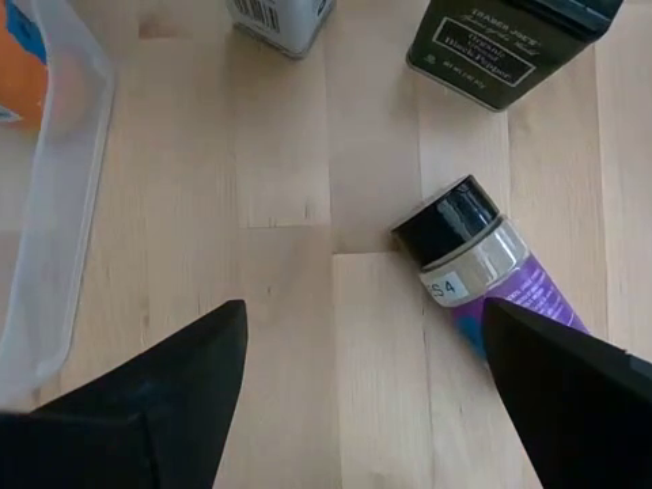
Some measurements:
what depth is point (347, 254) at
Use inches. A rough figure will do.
About 9 in.
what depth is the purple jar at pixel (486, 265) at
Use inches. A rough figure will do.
About 7 in.
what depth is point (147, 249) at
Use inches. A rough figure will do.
About 9 in.
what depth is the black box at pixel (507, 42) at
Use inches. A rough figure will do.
About 7 in.
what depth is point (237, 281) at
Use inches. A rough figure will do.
About 9 in.
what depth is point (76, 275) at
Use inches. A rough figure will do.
About 9 in.
